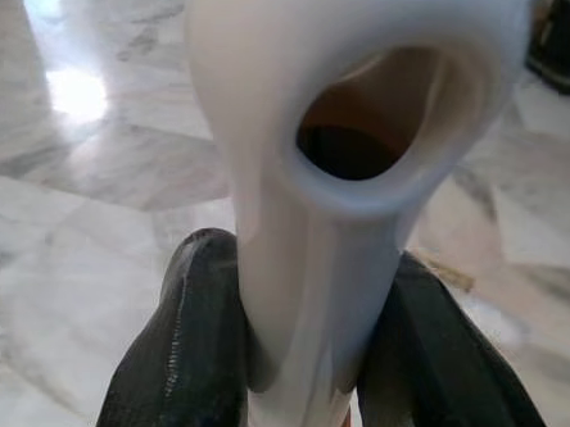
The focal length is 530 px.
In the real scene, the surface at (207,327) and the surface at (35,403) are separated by 0.910 meters, point to point.
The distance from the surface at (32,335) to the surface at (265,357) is 0.966 meters.
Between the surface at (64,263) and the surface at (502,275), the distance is 0.889 meters.
